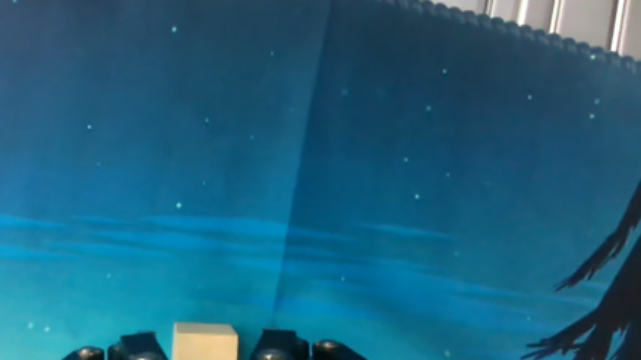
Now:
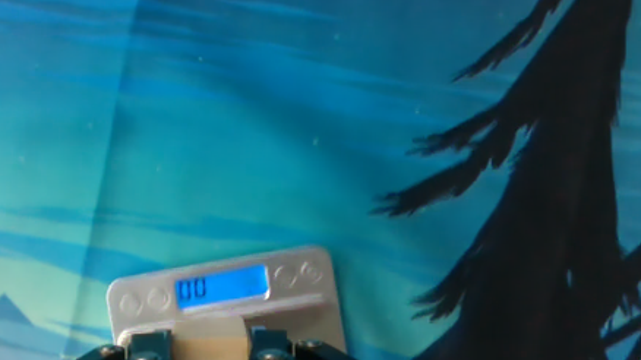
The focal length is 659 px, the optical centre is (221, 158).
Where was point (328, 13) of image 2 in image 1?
[447, 233]
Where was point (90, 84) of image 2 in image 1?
[244, 300]
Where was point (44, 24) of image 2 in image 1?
[205, 249]
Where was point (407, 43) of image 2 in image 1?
[515, 257]
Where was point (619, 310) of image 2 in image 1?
out of view
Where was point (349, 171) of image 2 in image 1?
out of view
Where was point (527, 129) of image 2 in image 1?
[620, 330]
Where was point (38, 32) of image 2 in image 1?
[200, 257]
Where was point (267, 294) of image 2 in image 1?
out of view
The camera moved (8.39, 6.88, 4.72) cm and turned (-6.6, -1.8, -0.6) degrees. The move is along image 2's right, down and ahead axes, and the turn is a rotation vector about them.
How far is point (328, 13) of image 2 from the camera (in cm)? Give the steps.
Match in image 1: (447, 233)
Lens distortion: small
With the camera's turn undone = (447, 233) rotated by (6.6, 1.8, 0.6) degrees = (468, 160)
Shift in y = 160 − 13 = 147 px
Pixels from centre = 160 − 158 = 2 px
Depth = (focal length × move down − pixels from centre × move ahead) / shift = (659 × 6.88 − 2 × 4.72) / 147 = (4533.92 − 9.44) / 147 = 4524.48 / 147 = 30.8 cm
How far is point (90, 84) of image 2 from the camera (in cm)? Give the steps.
Match in image 1: (244, 300)
Lens distortion: small
With the camera's turn undone = (244, 300) rotated by (6.6, 1.8, 0.6) degrees = (263, 223)
Shift in x = 263 − 90 = 173 px
Pixels from centre = 263 − 221 = 42 px
Depth = (focal length × move right − pixels from centre × move ahead) / shift = (659 × 8.39 − 42 × 4.72) / 173 = (5529.01 − 198.24) / 173 = 5330.77 / 173 = 30.8 cm
